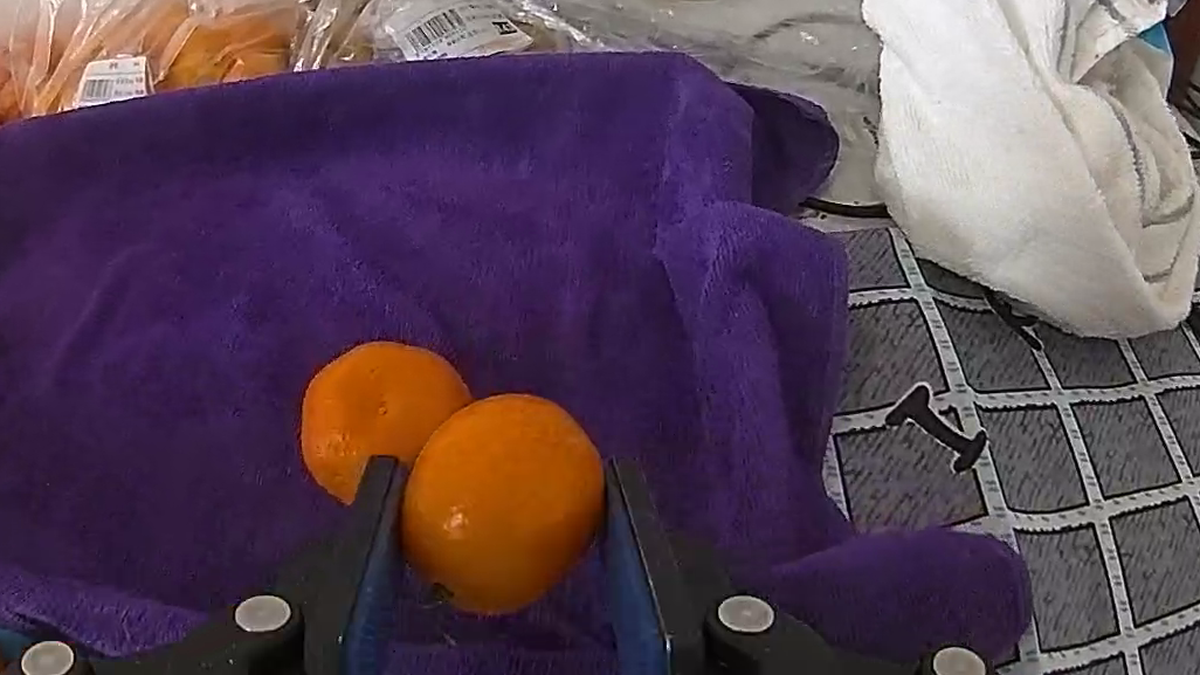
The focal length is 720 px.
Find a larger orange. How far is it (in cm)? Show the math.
Pixel: (504, 494)
Endpoints: (425, 577), (578, 425)
Apparent span = sqrt((578 - 425)**2 + (577 - 425)**2) = 216 px
Actual span ~ 3.4 cm
Depth = focal length * actual span / apparent span = 720 * 3.4 / 216 = 11.3 cm
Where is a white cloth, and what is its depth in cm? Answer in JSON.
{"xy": [1030, 145], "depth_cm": 16.3}
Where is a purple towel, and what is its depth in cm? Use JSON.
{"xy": [577, 225], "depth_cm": 23.9}
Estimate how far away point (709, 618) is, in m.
0.076
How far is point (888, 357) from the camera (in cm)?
18.6
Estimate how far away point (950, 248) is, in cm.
18.8
